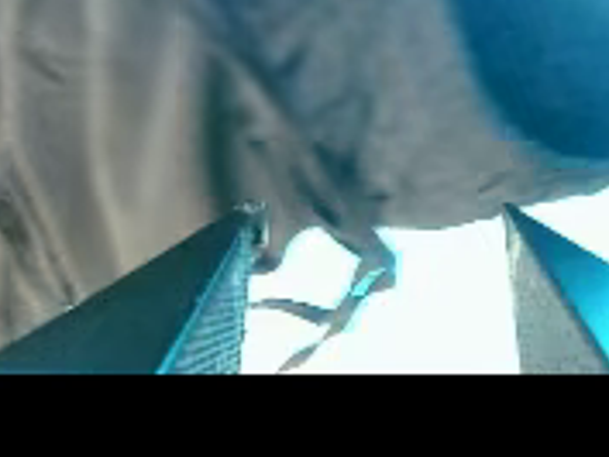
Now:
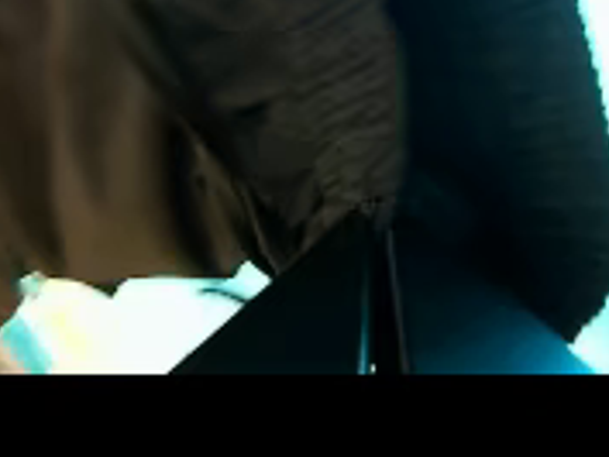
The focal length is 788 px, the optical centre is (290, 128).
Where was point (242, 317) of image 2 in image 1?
on the gripper
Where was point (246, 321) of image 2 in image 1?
on the gripper
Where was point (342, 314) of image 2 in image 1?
on the gripper
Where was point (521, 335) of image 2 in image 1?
on the gripper
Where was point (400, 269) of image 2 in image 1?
on the gripper
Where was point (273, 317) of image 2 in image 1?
on the gripper
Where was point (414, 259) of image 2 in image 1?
on the gripper
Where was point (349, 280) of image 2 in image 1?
on the gripper
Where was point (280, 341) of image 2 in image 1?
on the gripper
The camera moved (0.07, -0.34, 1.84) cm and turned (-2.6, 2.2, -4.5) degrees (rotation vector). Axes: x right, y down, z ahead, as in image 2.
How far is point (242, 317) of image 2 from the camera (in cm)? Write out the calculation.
Same point in image 1: it moves with the camera, so can't triangulate
Estimated depth: about 11.3 cm
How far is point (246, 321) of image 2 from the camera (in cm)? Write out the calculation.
Same point in image 1: it moves with the camera, so can't triangulate
Estimated depth: about 11.1 cm
